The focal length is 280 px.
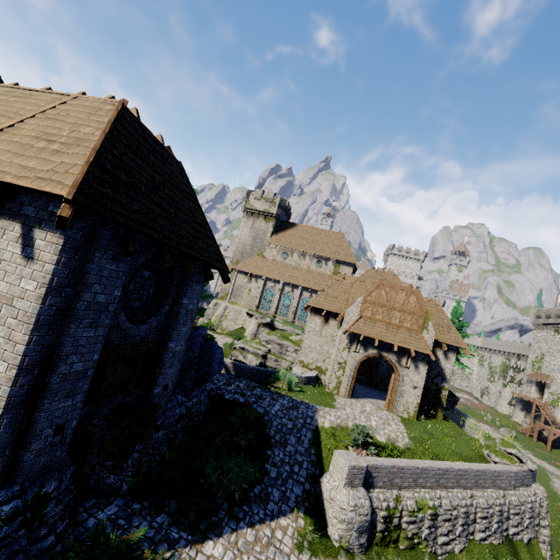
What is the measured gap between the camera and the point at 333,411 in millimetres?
16641

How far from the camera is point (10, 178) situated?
4922mm

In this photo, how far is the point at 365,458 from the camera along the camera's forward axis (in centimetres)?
1187

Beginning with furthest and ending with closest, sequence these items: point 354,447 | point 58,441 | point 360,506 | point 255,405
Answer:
point 255,405, point 354,447, point 360,506, point 58,441

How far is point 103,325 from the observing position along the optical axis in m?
6.26

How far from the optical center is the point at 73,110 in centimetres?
694

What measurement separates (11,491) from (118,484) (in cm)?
378

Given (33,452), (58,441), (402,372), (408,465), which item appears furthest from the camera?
(402,372)

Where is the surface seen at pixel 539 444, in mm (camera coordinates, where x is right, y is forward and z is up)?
(41087, 44344, -25983)

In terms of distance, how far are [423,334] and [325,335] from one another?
7755 mm

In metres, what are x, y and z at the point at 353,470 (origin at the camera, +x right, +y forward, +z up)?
(2.87, 10.87, -7.39)

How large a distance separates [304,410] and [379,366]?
56.1ft

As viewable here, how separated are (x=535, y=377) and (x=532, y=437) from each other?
35.6 feet

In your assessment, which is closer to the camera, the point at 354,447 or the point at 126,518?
the point at 126,518

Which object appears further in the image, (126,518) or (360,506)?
(360,506)

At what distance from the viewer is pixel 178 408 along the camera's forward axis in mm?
10570

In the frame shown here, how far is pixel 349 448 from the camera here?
1349cm

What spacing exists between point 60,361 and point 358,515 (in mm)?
11244

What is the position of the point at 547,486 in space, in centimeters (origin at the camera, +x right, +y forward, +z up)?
(2696, 2823, -2087)

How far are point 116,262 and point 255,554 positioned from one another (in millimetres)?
9125

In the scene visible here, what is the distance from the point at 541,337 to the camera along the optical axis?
5444 cm

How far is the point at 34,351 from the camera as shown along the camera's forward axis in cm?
512

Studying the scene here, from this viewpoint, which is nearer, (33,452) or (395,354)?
(33,452)
